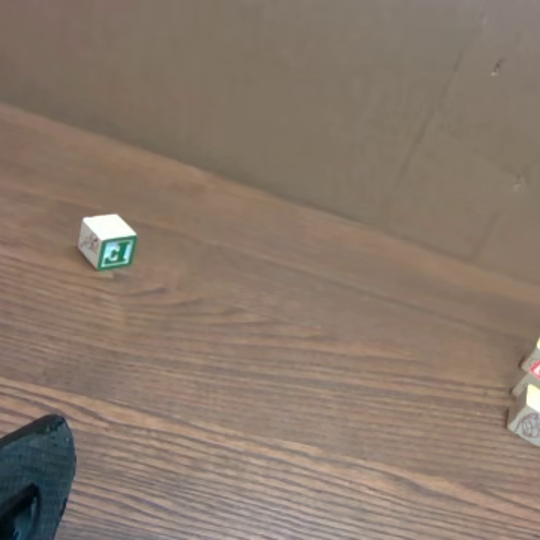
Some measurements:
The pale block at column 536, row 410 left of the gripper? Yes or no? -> No.
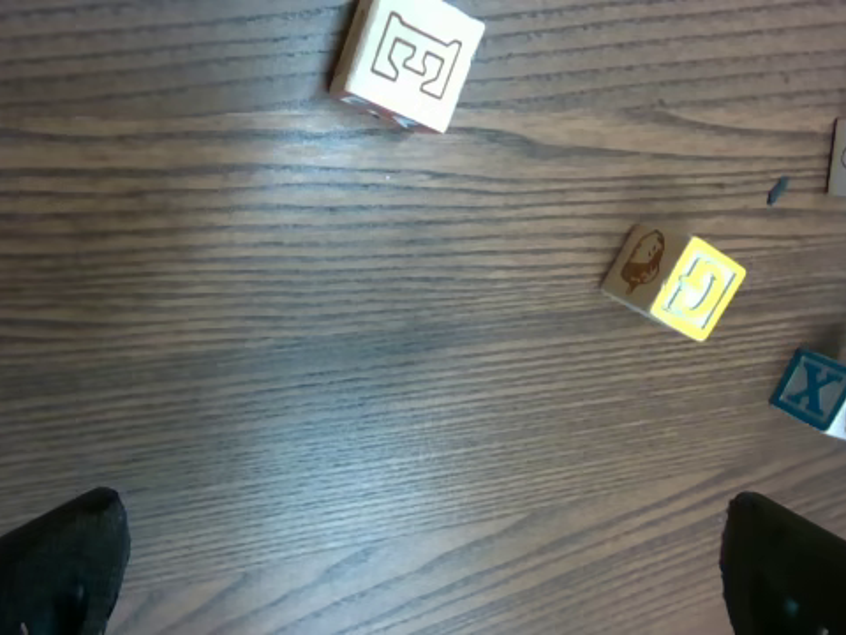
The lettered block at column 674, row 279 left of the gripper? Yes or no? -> No.
